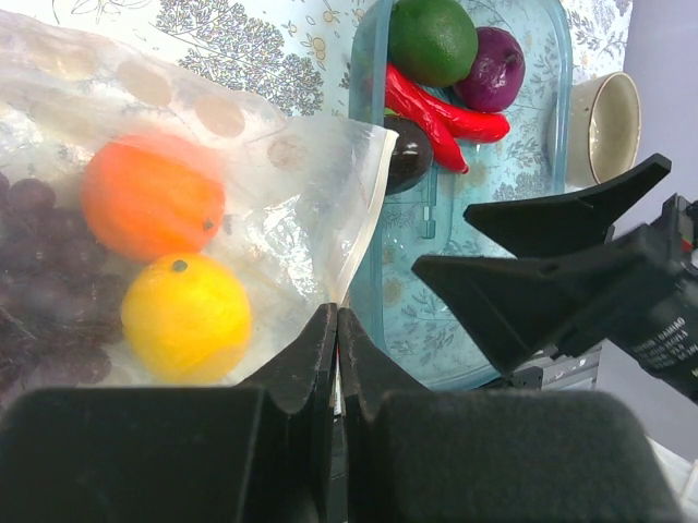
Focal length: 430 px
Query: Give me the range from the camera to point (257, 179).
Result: 31.6 cm
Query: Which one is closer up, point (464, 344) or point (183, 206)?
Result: point (183, 206)
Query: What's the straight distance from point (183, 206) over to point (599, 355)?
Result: 76.5 cm
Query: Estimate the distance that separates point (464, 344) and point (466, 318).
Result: 28.5 cm
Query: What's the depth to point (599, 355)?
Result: 74.5 cm
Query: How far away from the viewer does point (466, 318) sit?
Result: 24.2 cm
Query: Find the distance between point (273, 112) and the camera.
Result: 31.9 cm
